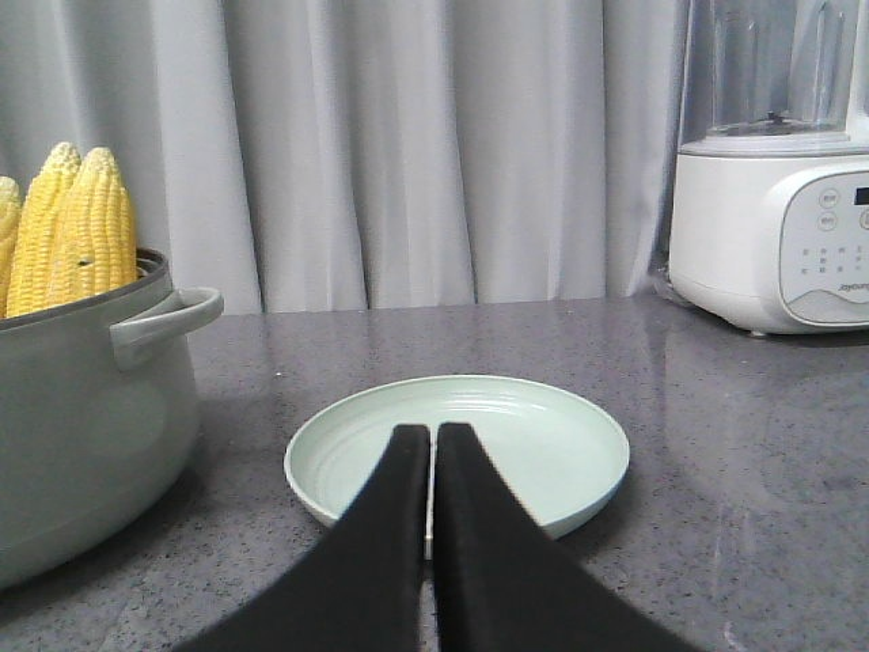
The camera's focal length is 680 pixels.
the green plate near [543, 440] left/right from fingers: right 2.8 in
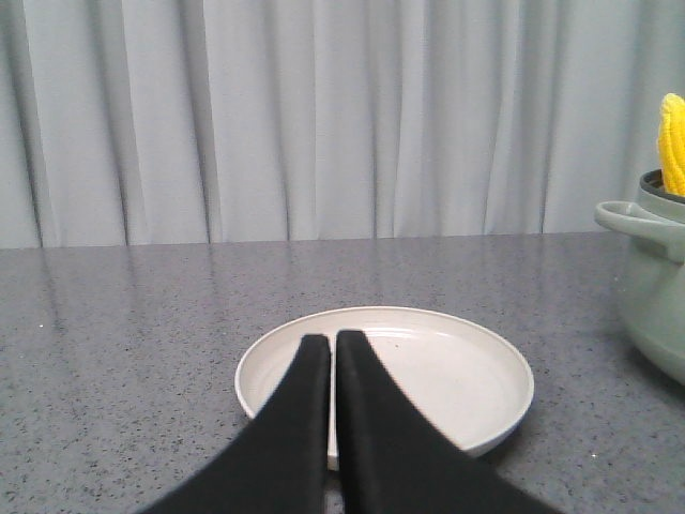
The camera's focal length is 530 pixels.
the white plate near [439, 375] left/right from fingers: right 3.2 in
